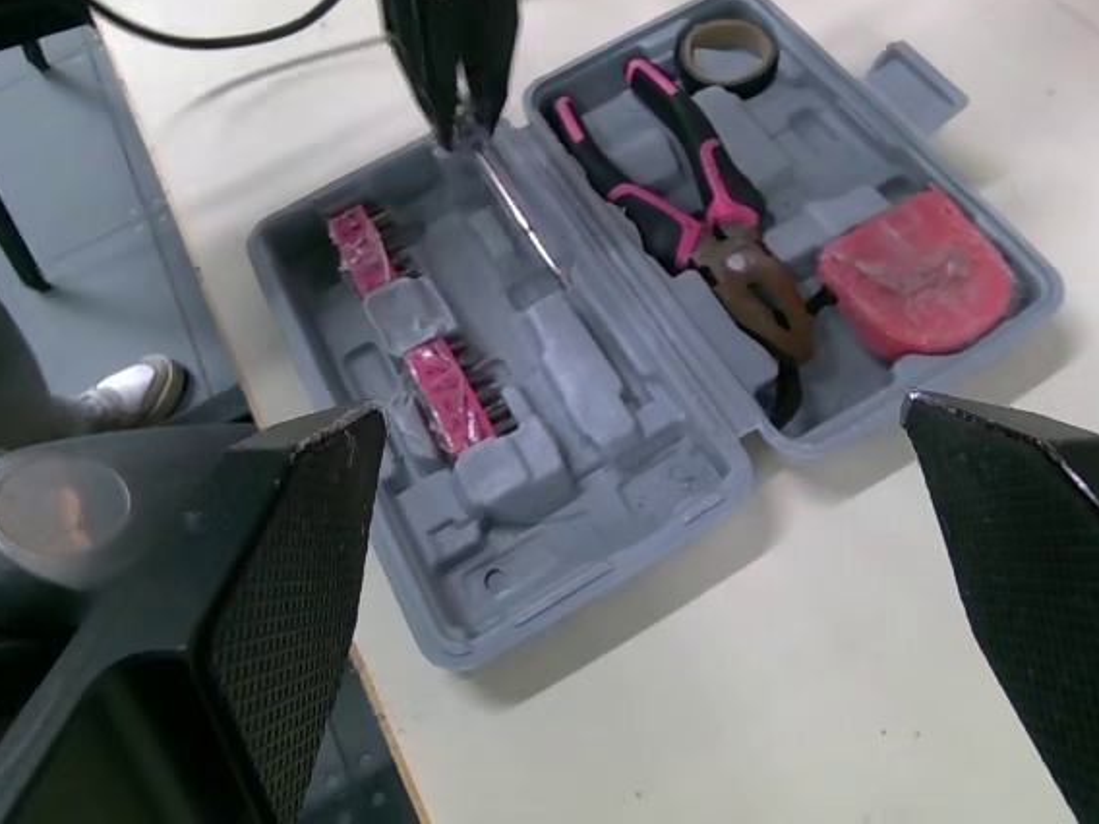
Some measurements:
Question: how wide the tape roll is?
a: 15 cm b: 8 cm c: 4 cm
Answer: c

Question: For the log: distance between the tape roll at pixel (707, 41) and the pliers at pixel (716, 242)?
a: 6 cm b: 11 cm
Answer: b

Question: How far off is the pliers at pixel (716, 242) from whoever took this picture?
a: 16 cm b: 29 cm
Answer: b

